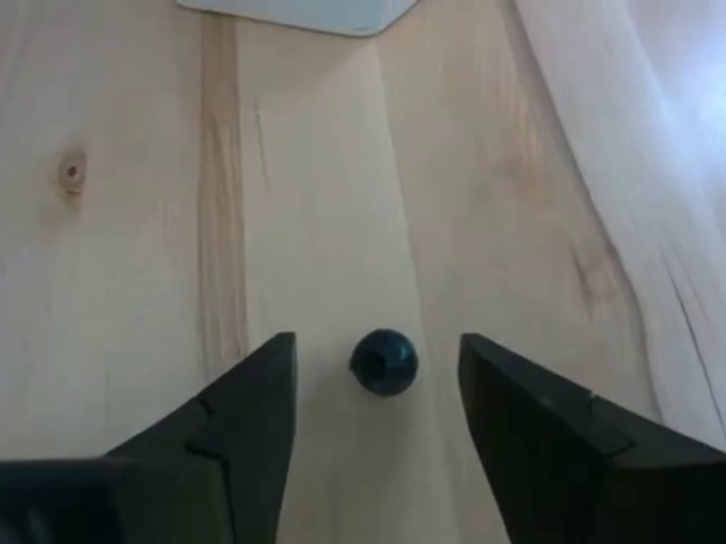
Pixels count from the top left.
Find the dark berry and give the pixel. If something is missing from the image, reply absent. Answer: (383, 363)
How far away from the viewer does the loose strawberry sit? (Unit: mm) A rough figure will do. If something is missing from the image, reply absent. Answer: absent
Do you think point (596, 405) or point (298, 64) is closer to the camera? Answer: point (596, 405)
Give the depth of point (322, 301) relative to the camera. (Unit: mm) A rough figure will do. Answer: 127
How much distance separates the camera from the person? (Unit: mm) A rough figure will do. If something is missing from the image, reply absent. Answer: absent
